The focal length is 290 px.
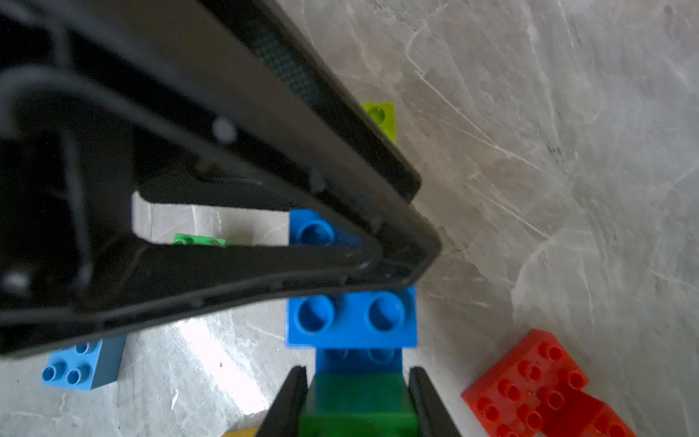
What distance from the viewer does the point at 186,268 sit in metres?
0.060

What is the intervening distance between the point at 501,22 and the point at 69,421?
415 millimetres

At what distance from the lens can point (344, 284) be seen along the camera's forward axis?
6.6 centimetres

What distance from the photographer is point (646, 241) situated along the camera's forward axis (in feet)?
0.642

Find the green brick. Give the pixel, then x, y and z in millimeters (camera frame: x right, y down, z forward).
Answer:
(358, 436), at (2, 51, 75)

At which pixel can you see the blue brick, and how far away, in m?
[351,318], 0.075 m

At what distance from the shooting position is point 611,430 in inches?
5.66

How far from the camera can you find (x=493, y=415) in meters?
0.163

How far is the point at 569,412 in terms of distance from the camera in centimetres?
15.7

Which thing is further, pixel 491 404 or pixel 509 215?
pixel 509 215

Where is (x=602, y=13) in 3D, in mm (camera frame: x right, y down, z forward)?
(209, -157, 236)

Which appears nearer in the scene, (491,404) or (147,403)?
(491,404)

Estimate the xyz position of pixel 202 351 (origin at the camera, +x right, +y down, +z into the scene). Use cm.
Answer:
(-9.8, 8.3, 20.2)

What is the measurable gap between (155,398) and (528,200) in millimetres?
283

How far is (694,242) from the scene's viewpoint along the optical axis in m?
0.194

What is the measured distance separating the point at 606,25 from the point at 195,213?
1.161ft

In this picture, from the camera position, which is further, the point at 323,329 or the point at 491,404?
the point at 491,404

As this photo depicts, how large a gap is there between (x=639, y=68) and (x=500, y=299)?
205 millimetres

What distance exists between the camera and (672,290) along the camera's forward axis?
0.618ft
